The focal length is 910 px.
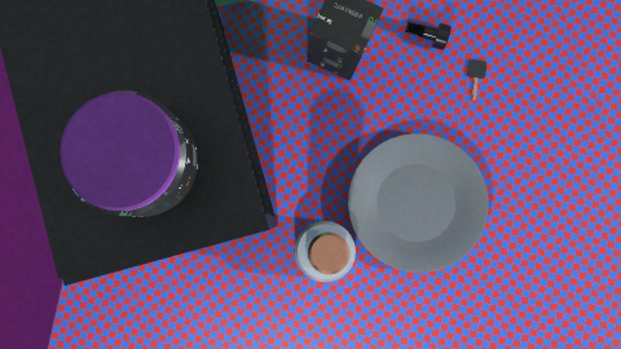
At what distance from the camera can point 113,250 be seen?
709mm

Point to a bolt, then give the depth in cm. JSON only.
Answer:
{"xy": [431, 34], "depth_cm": 134.2}

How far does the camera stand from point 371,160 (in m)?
1.339

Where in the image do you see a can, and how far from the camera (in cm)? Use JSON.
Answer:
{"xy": [327, 252], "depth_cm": 114.6}

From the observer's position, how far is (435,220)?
135.2 cm

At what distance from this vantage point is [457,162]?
1.345 meters

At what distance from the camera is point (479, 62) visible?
1.366 meters

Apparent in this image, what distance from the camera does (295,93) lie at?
53.58 inches

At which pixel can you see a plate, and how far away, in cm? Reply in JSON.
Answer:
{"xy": [418, 203], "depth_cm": 135.3}

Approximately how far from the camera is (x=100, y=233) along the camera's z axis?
70.9cm

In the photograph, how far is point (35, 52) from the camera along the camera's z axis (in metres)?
0.715
